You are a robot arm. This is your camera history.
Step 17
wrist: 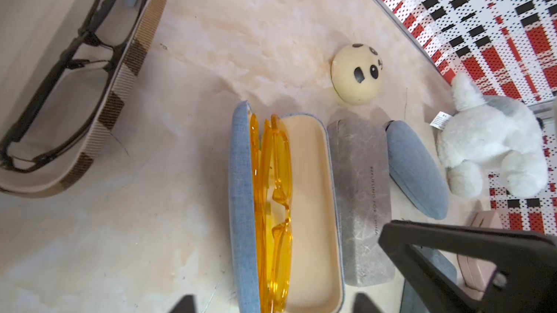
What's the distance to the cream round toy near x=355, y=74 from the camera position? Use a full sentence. From where the picture was taken, the cream round toy near x=355, y=74 is about 279 millimeters away.
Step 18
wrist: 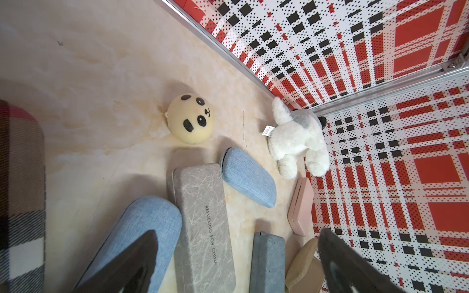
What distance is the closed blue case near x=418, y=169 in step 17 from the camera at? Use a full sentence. The closed blue case near x=418, y=169 in step 17 is at a depth of 321 millimeters.
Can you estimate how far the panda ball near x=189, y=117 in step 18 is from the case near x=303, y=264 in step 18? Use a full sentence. From the case near x=303, y=264 in step 18 to the panda ball near x=189, y=117 in step 18 it is 375 millimeters.
